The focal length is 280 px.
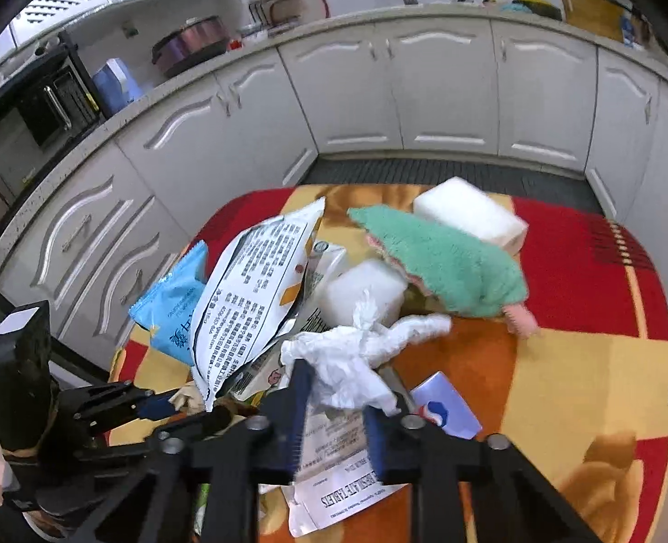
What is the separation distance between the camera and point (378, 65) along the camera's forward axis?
954 mm

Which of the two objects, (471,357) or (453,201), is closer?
(471,357)

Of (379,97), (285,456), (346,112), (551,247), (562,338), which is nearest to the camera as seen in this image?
(285,456)

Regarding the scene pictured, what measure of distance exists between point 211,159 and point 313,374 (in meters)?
0.909

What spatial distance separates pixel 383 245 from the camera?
0.603 ft

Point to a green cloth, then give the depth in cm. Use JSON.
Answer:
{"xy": [444, 262], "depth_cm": 15.8}

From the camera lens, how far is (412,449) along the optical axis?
6.8cm

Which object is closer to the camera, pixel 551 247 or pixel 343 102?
pixel 551 247

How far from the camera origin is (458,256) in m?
0.154

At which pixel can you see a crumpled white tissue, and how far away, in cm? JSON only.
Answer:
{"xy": [353, 362], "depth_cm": 10.8}

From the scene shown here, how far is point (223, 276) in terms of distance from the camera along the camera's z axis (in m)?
0.151

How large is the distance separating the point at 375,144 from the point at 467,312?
4.357 feet

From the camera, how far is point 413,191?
11.49 inches

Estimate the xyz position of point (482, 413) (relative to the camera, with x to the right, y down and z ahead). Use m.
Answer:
(0.093, 0.085, 0.139)

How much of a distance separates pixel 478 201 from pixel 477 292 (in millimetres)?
102

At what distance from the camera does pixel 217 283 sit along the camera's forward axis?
15.2 centimetres

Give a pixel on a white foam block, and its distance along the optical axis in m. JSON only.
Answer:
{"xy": [471, 212], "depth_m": 0.205}

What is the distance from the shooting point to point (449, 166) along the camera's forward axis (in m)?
1.186

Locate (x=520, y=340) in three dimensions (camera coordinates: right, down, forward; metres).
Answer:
(0.130, 0.044, 0.160)

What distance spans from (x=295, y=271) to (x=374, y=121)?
129.2 centimetres
